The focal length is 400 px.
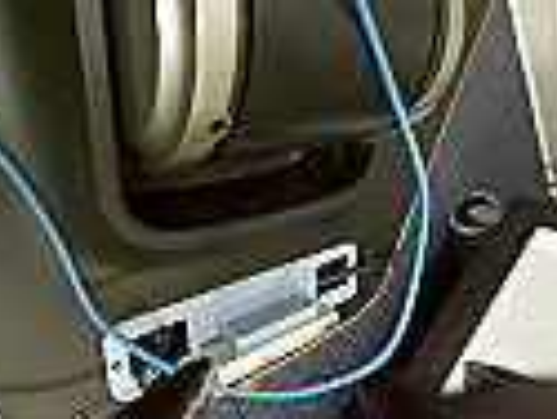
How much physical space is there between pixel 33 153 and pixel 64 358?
4.52 inches

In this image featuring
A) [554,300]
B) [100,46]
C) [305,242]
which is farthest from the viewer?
[554,300]

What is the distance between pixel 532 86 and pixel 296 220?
4.401ft

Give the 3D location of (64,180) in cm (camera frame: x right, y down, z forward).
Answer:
(-10.6, -1.4, 19.4)

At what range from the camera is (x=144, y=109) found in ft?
0.53

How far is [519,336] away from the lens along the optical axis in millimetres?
914

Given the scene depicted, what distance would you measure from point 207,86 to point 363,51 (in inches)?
3.20

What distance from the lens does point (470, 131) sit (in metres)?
1.16

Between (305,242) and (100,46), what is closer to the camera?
(100,46)

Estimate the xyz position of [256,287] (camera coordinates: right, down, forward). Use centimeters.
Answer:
(-1.6, 5.7, 29.1)

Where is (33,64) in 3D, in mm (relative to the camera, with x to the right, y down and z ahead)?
(-111, -66, 177)

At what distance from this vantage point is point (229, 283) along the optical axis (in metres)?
0.28

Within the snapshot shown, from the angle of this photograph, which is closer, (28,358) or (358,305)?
(28,358)

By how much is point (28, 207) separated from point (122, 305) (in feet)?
0.25

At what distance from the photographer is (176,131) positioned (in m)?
0.16

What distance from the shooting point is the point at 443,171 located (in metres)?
1.12

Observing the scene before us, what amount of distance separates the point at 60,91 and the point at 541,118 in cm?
157.4

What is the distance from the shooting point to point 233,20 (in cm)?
13.9

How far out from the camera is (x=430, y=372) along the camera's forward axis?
96.2 centimetres

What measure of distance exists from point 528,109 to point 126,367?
1.50 m

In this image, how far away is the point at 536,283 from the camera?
949 millimetres

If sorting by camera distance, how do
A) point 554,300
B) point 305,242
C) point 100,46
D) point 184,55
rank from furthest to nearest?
point 554,300 > point 305,242 > point 100,46 > point 184,55

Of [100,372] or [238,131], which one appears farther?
[100,372]
